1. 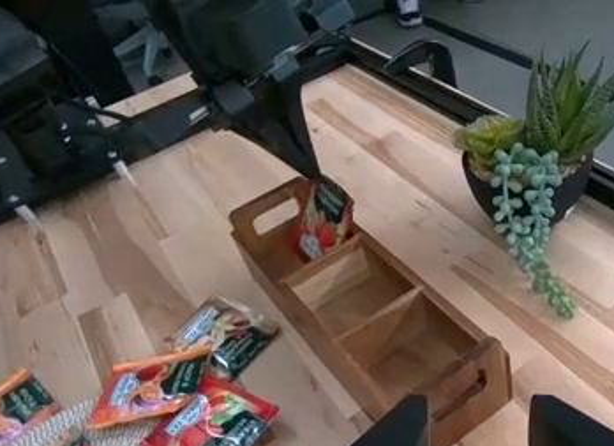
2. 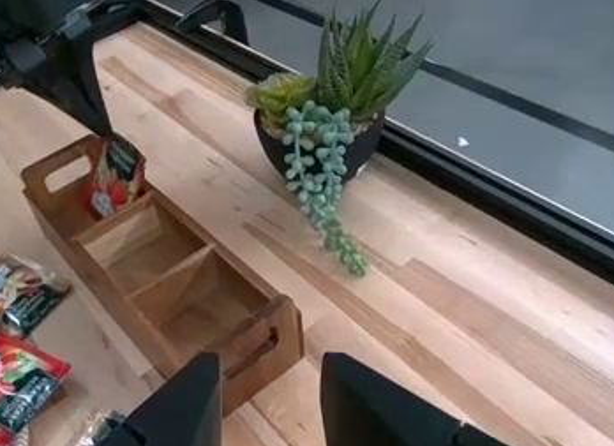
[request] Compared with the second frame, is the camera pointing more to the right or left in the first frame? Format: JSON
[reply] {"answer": "left"}
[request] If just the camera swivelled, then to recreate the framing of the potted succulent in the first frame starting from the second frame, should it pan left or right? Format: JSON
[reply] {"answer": "left"}
